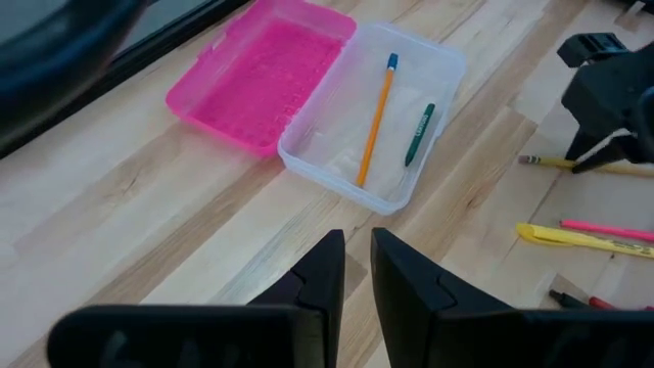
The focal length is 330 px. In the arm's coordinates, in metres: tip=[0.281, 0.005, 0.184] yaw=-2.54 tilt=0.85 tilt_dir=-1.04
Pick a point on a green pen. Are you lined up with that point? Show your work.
Green pen: pixel (421, 129)
Spot straight below the gripper: (324, 318)
Error right in the image ≈ 0.103 m
Error up in the image ≈ 0.192 m
Image right, in the arm's axes = (cos(yaw), sin(yaw)) = (cos(-2.54), sin(-2.54)) = (-0.824, -0.566)
Image up, in the arm's axes = (-sin(yaw), cos(yaw)) = (0.566, -0.824)
Move = error right × image right + error up × image up = 0.103 × (-0.824, -0.566) + 0.192 × (0.566, -0.824) = (0.024, -0.217) m
Target = tip + move = (0.281, 0.005) + (0.024, -0.217) = (0.305, -0.212) m
Distance to move = √(0.024² + (-0.217)²) = 0.218 m
Lined up (within 0.02 m)? 0.218 ≥ 0.02, so no
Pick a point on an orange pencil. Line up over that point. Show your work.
Orange pencil: pixel (393, 55)
Spot straight below the gripper: (324, 318)
Error right in the image ≈ 0.081 m
Error up in the image ≈ 0.300 m
Image right, in the arm's axes = (cos(yaw), sin(yaw)) = (cos(-2.54), sin(-2.54)) = (-0.824, -0.566)
Image up, in the arm's axes = (-sin(yaw), cos(yaw)) = (0.566, -0.824)
Move = error right × image right + error up × image up = 0.081 × (-0.824, -0.566) + 0.300 × (0.566, -0.824) = (0.103, -0.293) m
Target = tip + move = (0.281, 0.005) + (0.103, -0.293) = (0.384, -0.288) m
Distance to move = √(0.103² + (-0.293)²) = 0.311 m
Lined up to begin with (within 0.02 m)? 0.311 ≥ 0.02, so no
